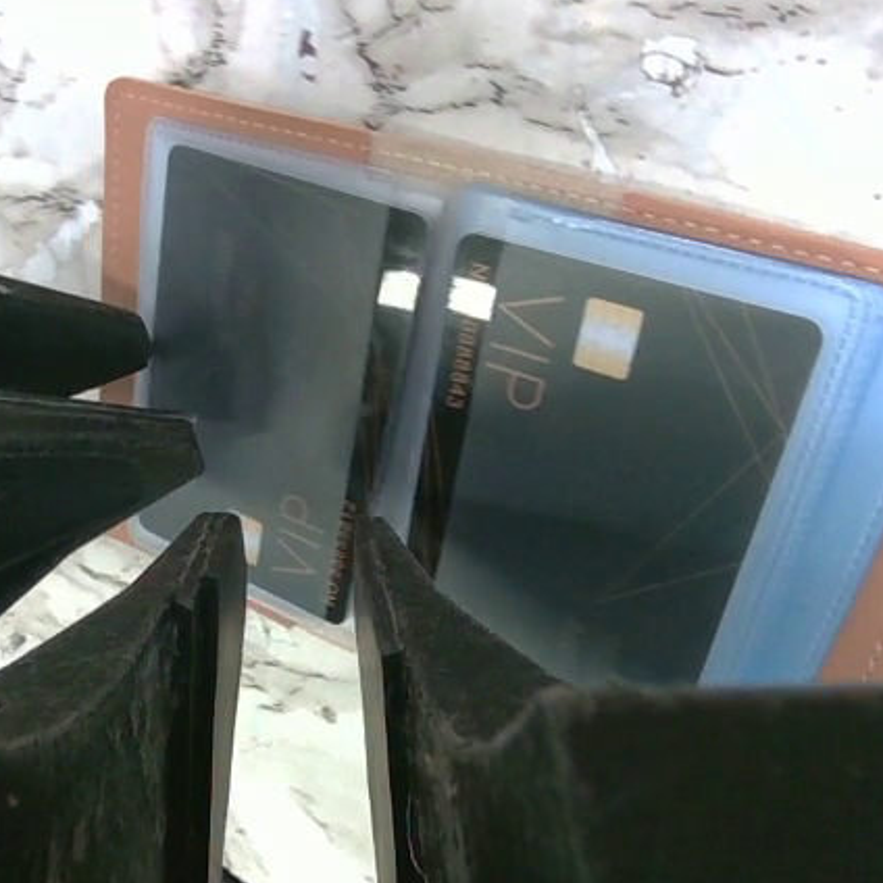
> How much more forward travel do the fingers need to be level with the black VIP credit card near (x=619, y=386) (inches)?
0.3 inches
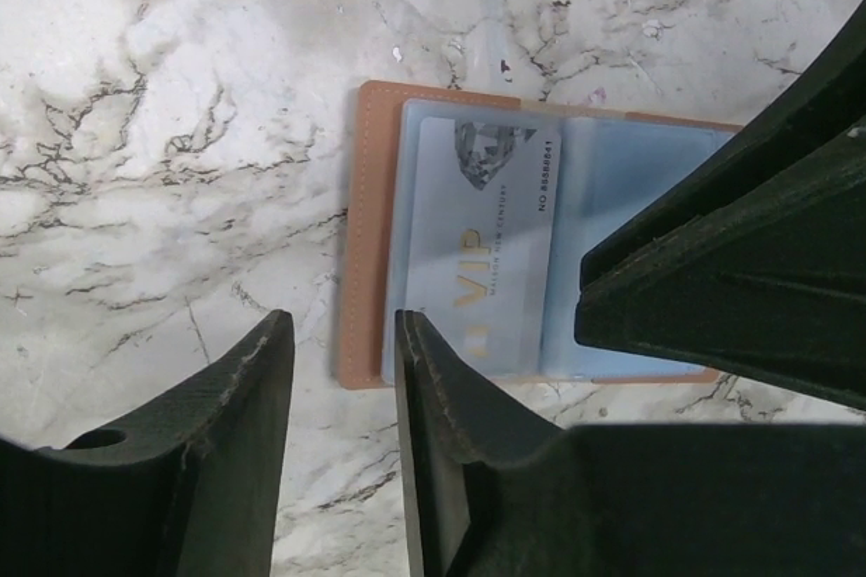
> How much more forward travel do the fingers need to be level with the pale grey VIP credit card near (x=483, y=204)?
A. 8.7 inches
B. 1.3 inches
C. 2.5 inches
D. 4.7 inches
C. 2.5 inches
